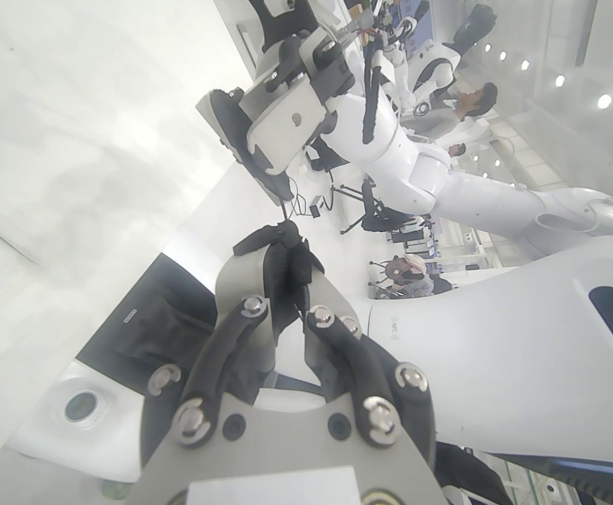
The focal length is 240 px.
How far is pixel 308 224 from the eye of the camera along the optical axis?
226.9 cm

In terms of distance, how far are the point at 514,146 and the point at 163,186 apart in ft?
21.046

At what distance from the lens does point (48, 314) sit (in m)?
0.220

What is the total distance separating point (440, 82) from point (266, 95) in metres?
2.312

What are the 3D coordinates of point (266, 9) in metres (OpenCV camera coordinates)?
(-0.030, -0.174, 0.173)

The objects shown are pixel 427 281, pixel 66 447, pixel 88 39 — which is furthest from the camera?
pixel 427 281

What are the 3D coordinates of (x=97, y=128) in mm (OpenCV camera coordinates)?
(-251, -148, 278)

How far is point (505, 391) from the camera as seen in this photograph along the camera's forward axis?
11.64 inches

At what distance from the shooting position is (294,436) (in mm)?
58

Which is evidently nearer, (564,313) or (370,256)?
(564,313)

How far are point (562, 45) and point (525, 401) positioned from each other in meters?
6.636

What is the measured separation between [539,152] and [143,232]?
6480 millimetres

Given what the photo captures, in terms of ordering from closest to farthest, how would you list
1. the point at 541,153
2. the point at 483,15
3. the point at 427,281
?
the point at 483,15 → the point at 427,281 → the point at 541,153

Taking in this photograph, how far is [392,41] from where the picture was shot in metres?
1.698

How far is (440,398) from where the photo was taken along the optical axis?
0.328m

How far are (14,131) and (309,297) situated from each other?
0.327 m

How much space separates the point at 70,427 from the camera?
1.461 feet

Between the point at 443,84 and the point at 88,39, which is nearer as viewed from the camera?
the point at 88,39

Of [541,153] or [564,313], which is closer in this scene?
[564,313]

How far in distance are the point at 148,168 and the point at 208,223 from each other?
3.130 feet

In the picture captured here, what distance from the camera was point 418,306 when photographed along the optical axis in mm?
410

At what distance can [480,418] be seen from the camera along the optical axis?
306 mm

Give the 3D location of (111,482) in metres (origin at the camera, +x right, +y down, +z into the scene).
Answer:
(-0.610, 0.716, 0.730)
